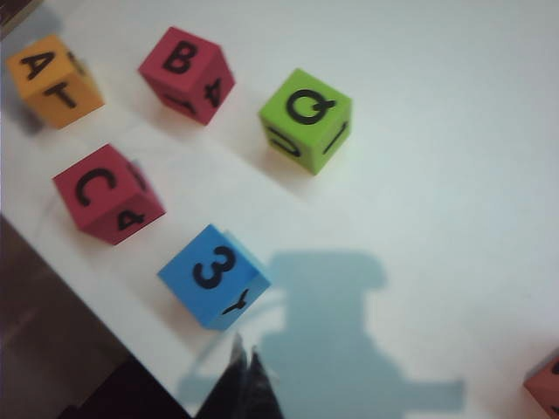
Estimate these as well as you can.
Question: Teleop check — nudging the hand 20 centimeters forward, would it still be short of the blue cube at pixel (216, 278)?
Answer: No.

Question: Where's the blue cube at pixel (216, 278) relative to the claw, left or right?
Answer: Left.

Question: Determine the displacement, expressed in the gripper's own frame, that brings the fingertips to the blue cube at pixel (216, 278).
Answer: 3.9 centimeters left, 9.6 centimeters down and 13.7 centimeters forward.

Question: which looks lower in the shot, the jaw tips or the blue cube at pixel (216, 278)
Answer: The jaw tips.

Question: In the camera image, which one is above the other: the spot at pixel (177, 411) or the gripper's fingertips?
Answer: The gripper's fingertips.

